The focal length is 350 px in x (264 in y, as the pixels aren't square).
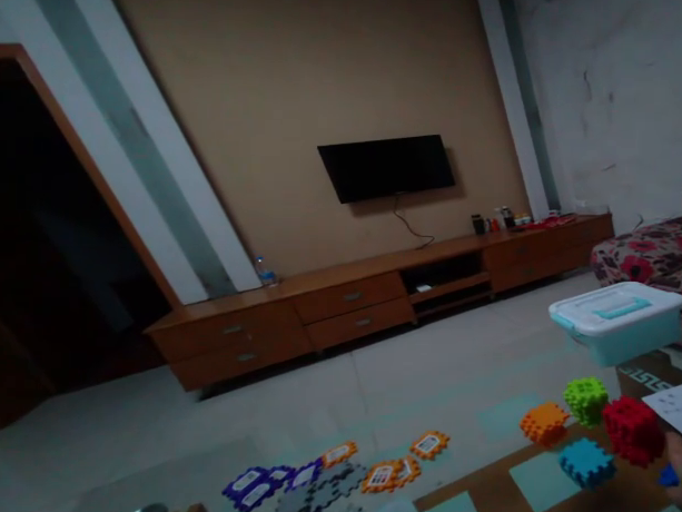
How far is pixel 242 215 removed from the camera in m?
2.348

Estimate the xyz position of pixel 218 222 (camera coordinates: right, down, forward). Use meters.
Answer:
(-0.582, -0.241, 2.277)

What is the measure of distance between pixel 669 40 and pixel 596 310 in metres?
1.838

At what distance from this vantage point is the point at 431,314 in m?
2.092

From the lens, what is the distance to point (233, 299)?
245.4 cm

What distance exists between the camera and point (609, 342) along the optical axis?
530 millimetres

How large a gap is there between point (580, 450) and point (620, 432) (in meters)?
0.060

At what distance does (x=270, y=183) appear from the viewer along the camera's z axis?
7.538ft

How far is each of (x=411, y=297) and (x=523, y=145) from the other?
65.83 inches

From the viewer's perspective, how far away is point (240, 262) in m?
2.374

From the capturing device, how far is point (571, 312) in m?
0.614

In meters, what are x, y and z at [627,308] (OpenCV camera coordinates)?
(0.533, 0.144, 0.548)

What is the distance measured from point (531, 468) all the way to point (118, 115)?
229.6 centimetres

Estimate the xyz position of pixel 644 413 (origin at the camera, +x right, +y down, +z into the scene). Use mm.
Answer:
(359, 270, 344)

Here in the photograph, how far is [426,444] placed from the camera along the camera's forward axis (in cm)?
58.0

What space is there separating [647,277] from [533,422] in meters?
0.897

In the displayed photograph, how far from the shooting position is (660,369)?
1.867 feet
